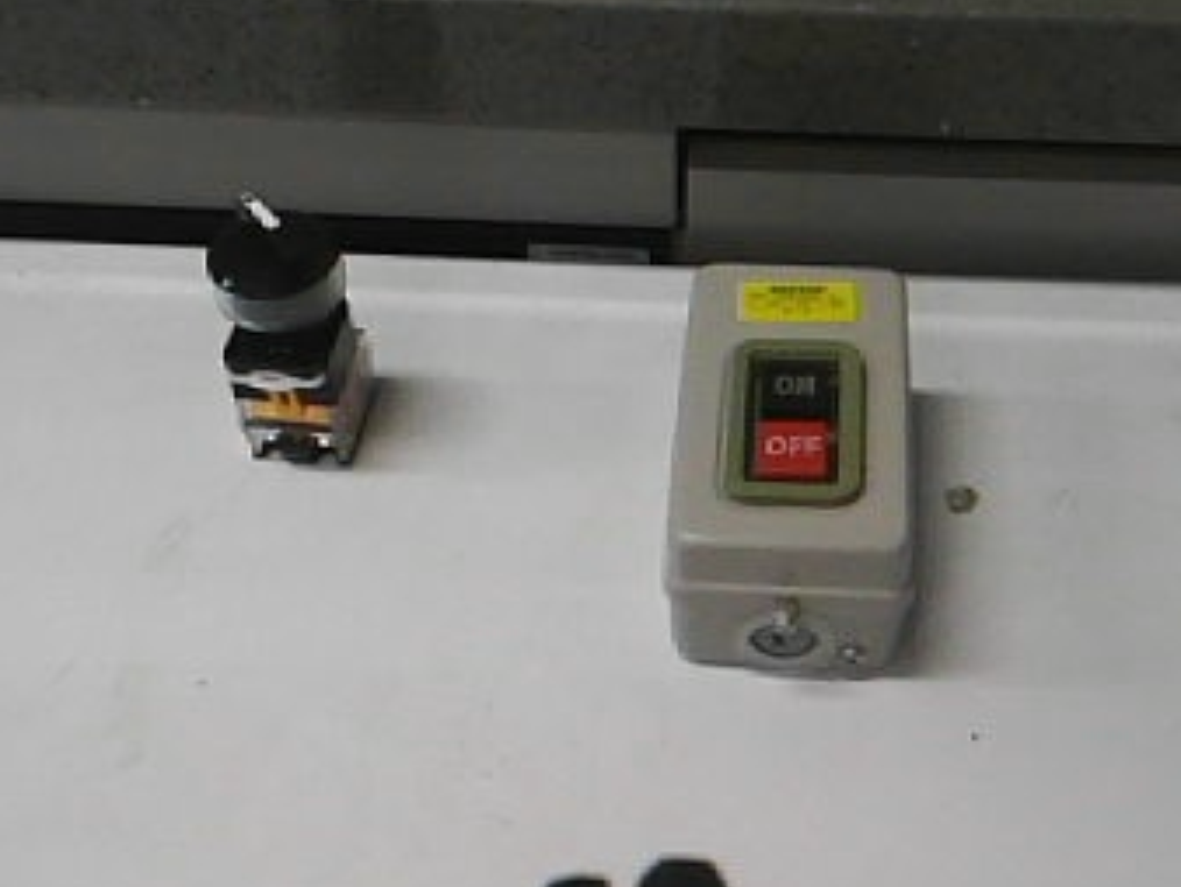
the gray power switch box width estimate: 5.6 cm
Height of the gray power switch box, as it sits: 5.3 cm
